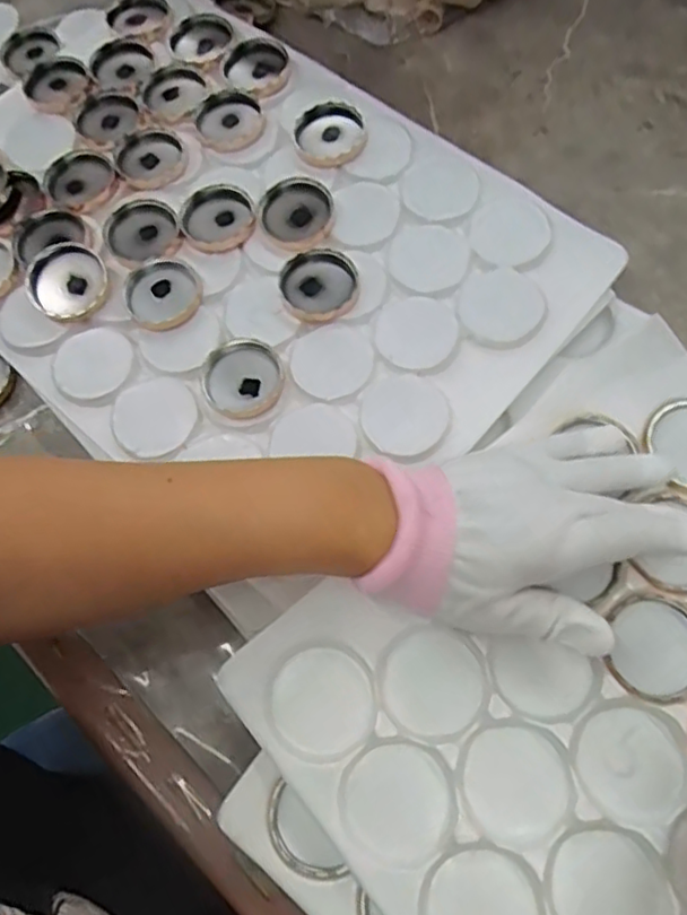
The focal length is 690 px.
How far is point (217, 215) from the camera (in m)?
0.450
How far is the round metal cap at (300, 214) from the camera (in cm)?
44.5
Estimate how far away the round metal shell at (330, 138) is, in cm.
46.9
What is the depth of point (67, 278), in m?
0.433
